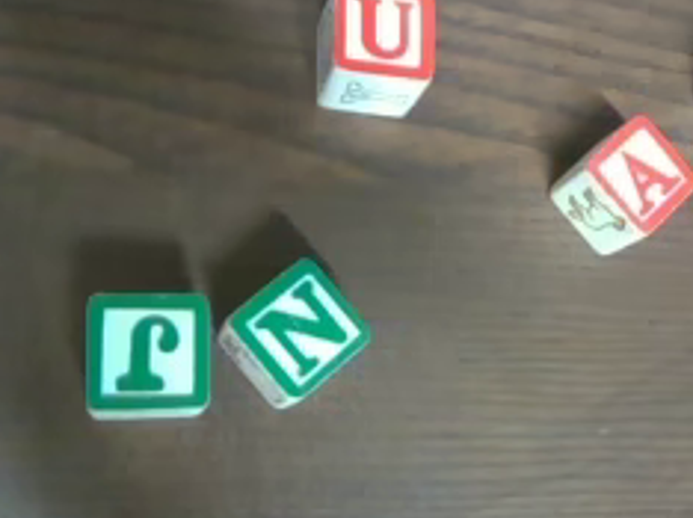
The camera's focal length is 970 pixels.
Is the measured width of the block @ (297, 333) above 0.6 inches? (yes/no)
yes

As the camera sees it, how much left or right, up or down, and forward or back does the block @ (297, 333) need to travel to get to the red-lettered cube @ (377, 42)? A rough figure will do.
right 1 inch, up 3 inches, forward 1 inch

